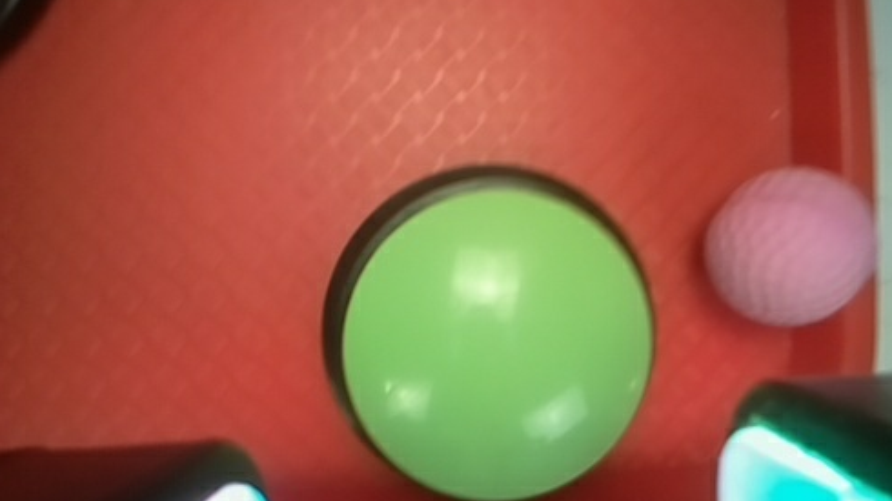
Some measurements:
Before I do anything, I need to know how wide the pink ball located at [790, 245] is.
=> 4.2 cm.
The green button located at [494, 336] — depth?
=> 13.6 cm.
How far away from the viewer does the pink ball located at [790, 245] sit?
=> 14.3 cm.
